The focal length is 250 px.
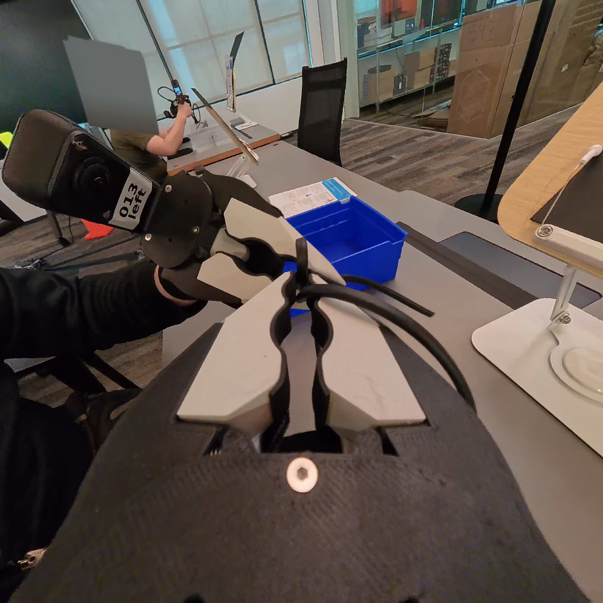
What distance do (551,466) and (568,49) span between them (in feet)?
13.025

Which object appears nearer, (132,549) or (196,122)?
(132,549)

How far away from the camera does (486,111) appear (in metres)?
2.526

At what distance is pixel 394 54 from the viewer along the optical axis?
4033 mm

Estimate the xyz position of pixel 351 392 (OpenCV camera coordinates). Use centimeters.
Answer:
(1.4, 2.5, 7.0)

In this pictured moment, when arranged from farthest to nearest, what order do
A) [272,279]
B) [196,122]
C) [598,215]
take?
[196,122]
[598,215]
[272,279]

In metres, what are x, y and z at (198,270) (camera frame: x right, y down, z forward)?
(-0.077, -0.023, 0.189)

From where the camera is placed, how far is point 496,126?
2.560 metres

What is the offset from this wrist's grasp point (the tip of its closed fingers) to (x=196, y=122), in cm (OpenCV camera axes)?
(-88.0, -148.3, 195.8)

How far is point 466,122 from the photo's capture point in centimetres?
276.7

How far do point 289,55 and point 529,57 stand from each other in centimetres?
427.2

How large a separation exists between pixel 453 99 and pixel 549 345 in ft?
11.861

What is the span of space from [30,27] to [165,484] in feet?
12.954

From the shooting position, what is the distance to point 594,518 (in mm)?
231

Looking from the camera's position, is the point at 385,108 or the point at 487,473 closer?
the point at 487,473

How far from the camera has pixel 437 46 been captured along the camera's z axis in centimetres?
397.2

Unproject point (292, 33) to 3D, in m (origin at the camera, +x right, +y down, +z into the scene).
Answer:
(-0.140, -4.196, 3.965)

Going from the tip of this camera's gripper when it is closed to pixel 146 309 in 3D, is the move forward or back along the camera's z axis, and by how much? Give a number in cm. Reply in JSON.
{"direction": "forward", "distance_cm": 19.2}

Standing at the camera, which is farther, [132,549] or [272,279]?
[272,279]

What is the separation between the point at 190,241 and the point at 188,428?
0.511ft

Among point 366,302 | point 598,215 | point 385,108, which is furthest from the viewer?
point 385,108

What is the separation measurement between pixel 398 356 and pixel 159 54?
17.602 ft

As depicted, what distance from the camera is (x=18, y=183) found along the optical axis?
0.116m

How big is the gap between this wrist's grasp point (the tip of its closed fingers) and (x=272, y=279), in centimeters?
2.9

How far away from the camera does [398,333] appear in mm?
416

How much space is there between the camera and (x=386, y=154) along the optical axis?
9.713 feet

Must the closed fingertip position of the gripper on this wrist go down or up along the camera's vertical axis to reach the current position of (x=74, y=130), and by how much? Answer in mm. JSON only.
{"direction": "up", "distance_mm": 64}
